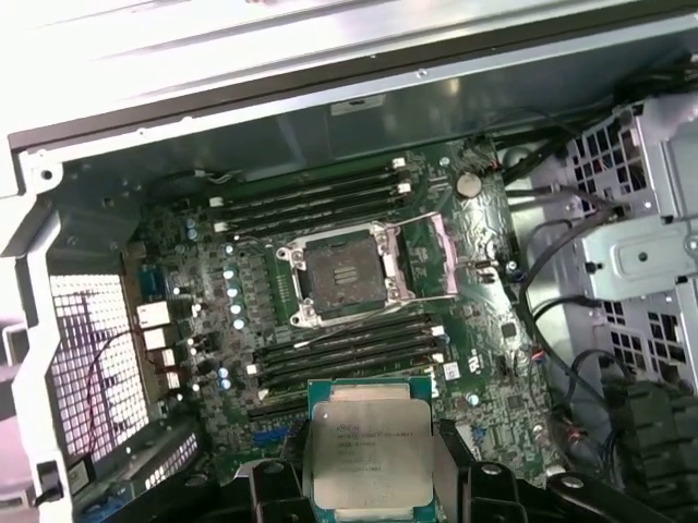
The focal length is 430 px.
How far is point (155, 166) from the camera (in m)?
0.275
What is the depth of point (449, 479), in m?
0.124
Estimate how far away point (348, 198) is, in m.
0.355
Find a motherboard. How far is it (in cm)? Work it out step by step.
Location: (369, 267)
Opposite edges: (184, 357), (512, 310)
Span in the image = √((512 - 184)² + (357 - 310)²) = 331 px
True span ≈ 27.3 cm
Depth = focal length · true span / span in the image = 430 · 27.3 / 331 = 35.5 cm
